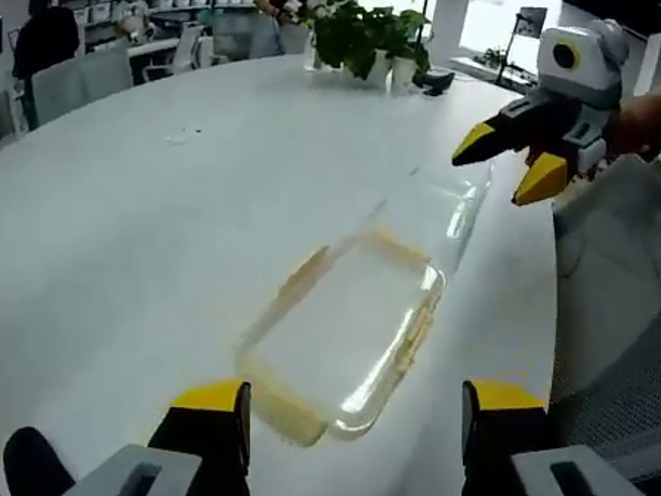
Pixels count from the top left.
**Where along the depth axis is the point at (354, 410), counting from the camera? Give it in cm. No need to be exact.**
19

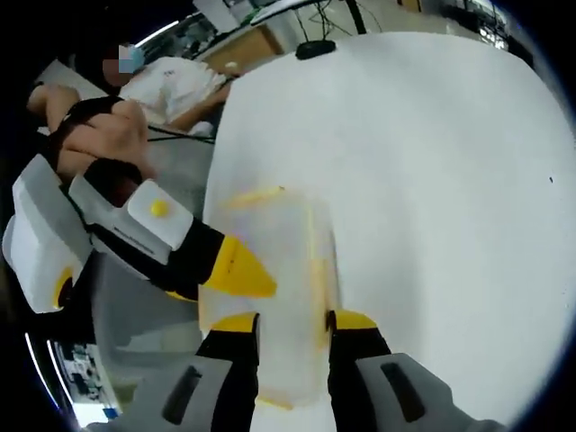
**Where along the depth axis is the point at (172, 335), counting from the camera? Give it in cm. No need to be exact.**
21

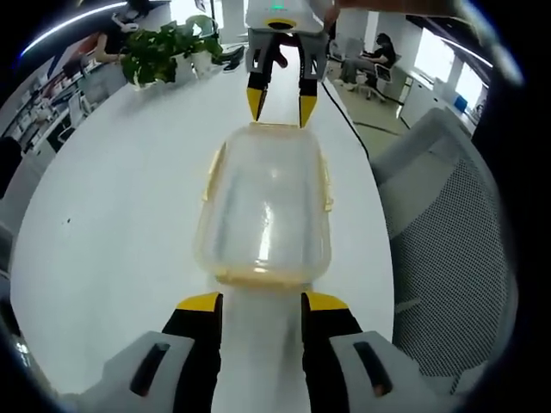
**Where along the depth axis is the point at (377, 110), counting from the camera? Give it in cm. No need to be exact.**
208

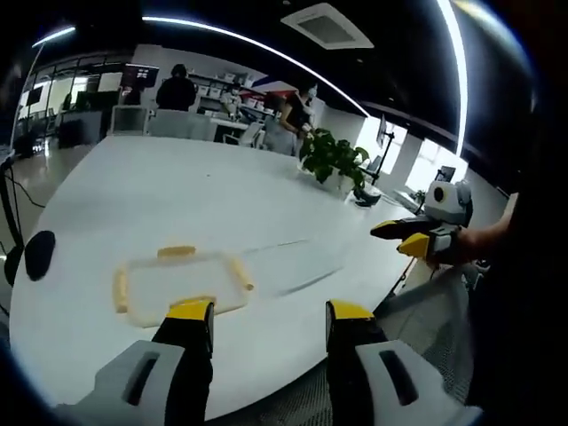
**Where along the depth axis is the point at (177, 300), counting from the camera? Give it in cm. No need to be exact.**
21

